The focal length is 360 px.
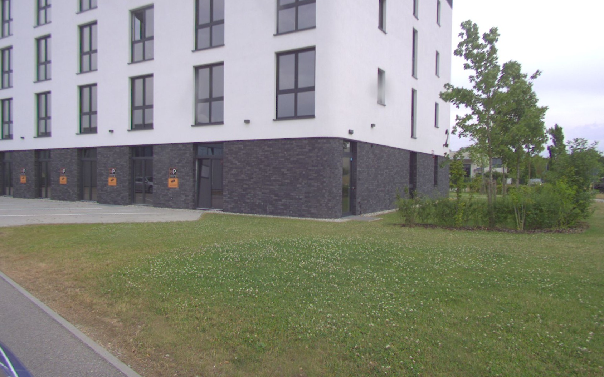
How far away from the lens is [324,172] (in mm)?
12745

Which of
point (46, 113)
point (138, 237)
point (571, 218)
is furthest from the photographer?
point (46, 113)

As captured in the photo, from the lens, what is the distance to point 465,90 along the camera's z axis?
35.5 ft

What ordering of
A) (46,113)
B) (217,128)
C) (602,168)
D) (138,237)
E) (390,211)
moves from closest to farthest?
1. (138,237)
2. (602,168)
3. (217,128)
4. (390,211)
5. (46,113)

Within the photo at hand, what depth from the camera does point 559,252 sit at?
6864mm

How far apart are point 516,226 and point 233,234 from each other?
8491mm

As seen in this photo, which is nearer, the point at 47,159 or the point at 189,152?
the point at 189,152

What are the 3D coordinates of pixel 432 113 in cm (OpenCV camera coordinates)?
(799, -448, 2214)

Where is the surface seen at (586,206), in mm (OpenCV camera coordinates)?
(8076, 483, 10530)

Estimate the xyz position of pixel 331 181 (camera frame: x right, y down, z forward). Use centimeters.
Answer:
(104, -25, 1276)

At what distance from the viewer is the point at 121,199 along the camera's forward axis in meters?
17.3

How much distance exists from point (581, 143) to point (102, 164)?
2002 centimetres

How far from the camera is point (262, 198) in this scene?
1385 cm

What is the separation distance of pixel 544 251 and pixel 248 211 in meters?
9.85

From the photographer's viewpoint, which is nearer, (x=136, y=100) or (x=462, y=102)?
(x=462, y=102)

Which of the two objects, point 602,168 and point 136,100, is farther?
point 136,100

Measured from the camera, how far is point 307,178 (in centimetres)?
1299

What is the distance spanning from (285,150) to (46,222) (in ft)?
27.9

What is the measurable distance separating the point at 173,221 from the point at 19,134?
16488 mm

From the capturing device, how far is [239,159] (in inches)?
563

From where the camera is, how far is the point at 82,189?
62.9 ft

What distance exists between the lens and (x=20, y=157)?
69.3 feet

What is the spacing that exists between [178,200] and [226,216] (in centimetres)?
335
